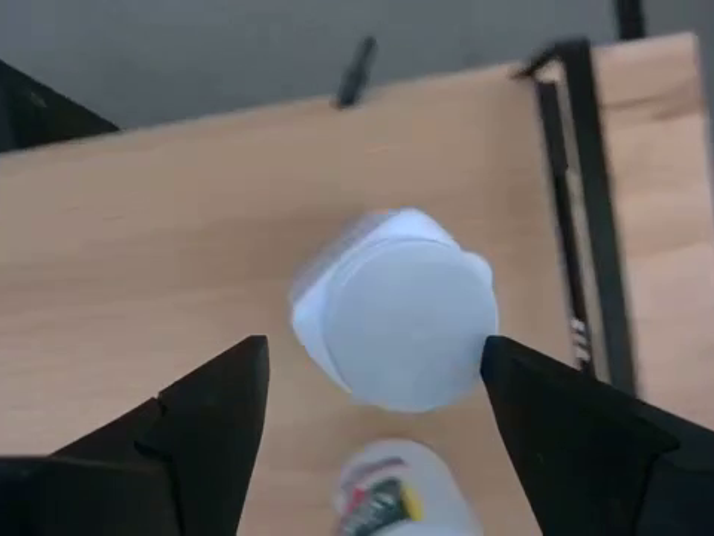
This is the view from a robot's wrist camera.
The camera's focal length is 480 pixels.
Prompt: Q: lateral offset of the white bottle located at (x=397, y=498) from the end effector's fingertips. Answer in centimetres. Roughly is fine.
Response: From here, 1 centimeter to the right.

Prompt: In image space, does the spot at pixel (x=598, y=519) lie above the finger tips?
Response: No.

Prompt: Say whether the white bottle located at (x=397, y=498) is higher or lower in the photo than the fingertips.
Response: In the photo, the white bottle located at (x=397, y=498) appears lower than the fingertips.

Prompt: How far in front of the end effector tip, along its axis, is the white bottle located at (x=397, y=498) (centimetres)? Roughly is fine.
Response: 2 centimeters forward.

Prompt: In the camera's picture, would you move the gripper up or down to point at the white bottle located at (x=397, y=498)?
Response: Go down.

